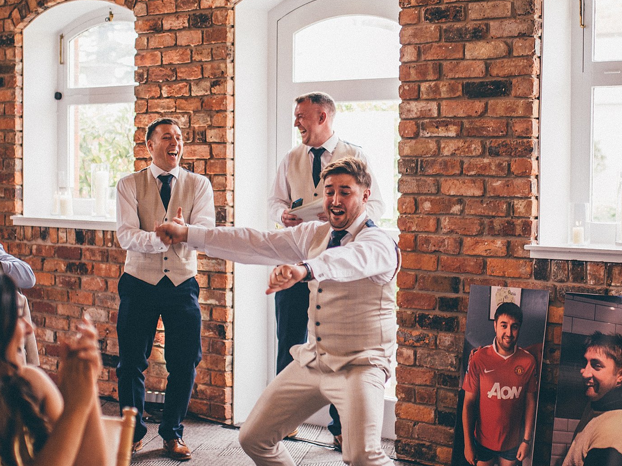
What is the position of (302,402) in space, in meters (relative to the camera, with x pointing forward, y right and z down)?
(3.07, -0.03, 0.63)

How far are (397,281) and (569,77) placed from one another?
126 centimetres

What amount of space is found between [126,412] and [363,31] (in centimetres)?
315

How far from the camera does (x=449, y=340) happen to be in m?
3.86

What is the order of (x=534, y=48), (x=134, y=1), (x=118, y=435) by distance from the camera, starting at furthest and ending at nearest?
(x=134, y=1) → (x=534, y=48) → (x=118, y=435)

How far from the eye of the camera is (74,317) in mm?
5228

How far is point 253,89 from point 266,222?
2.50 ft

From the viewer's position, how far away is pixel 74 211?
5.59 meters

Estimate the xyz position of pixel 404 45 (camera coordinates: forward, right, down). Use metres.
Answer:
(3.93, 0.44, -0.89)

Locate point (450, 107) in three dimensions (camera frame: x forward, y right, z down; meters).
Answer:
(3.82, 0.64, -0.58)

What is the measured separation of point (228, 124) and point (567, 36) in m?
1.80

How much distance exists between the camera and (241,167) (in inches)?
182

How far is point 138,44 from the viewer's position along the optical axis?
4.83 metres

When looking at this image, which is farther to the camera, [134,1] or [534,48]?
[134,1]

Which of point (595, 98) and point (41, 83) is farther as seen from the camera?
point (41, 83)

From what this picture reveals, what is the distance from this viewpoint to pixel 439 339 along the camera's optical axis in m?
3.89

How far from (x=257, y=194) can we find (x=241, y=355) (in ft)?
3.02

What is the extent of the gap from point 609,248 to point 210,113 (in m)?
2.22

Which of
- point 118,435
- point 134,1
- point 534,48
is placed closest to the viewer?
point 118,435

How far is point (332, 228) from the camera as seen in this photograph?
318 centimetres

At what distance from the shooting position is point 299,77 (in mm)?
4731

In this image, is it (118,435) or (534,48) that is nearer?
(118,435)

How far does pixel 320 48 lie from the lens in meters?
4.66
